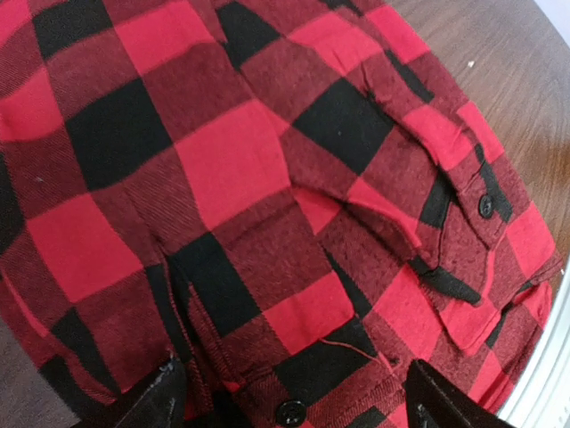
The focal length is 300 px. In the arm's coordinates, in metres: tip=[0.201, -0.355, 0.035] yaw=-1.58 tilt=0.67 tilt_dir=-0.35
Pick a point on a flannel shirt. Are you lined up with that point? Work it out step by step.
Flannel shirt: pixel (256, 189)
Where the gripper would land, going straight down: (287, 368)
Error right in the picture ≈ -0.014 m
Error up in the picture ≈ 0.068 m
Picture right, in the arm's axes = (cos(yaw), sin(yaw)) = (cos(-1.58), sin(-1.58)) = (-0.009, -1.000)
Picture up, in the arm's axes = (-sin(yaw), cos(yaw)) = (1.000, -0.009)
Move = error right × picture right + error up × picture up = -0.014 × (-0.009, -1.000) + 0.068 × (1.000, -0.009) = (0.068, 0.013) m
Target = tip + move = (0.201, -0.355) + (0.068, 0.013) = (0.269, -0.342) m
Length of the move = √(0.068² + 0.013²) = 0.069 m
Lined up (within 0.02 m)? 0.069 ≥ 0.02, so no
